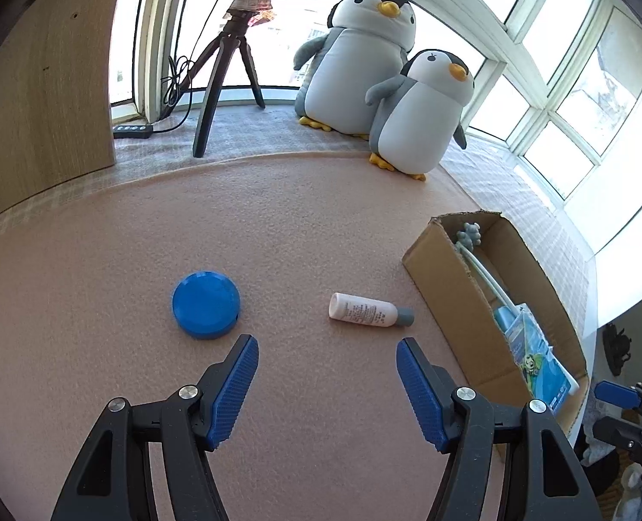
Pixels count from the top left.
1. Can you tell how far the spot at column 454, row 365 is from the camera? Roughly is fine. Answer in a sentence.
The spot at column 454, row 365 has a depth from the camera of 21 centimeters.
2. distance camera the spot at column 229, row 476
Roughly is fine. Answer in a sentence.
In this image, the depth of the spot at column 229, row 476 is roughly 12 centimeters.
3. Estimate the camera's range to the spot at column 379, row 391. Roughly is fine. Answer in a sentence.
Measured from the camera, the spot at column 379, row 391 is 18 centimeters away.
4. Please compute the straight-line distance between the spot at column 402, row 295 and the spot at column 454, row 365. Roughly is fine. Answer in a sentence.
The Euclidean distance from the spot at column 402, row 295 to the spot at column 454, row 365 measures 9 centimeters.
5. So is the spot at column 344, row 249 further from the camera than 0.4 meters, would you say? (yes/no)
no
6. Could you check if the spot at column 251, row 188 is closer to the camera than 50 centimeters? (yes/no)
yes
